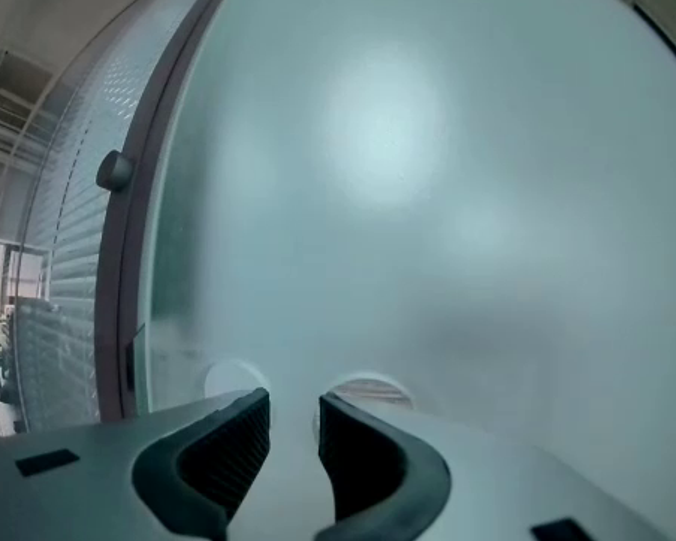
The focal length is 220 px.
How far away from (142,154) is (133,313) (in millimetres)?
117

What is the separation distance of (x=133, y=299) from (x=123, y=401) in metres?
0.07

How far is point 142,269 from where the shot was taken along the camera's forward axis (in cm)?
11.1

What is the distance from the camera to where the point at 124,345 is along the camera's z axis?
100 mm

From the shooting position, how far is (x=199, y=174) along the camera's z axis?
0.15 m

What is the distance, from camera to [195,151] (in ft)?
0.50

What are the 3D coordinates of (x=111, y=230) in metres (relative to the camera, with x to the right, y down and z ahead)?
(-0.160, -0.031, 0.113)

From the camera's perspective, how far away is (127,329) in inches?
4.00

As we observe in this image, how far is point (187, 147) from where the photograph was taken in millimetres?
153

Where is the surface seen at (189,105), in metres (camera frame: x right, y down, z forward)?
(-0.131, -0.157, 0.155)

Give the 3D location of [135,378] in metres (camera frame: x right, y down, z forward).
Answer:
(-0.123, 0.068, 0.097)

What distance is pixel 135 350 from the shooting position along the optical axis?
0.329ft

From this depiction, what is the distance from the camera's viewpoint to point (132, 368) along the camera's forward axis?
0.10 m

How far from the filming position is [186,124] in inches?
6.06
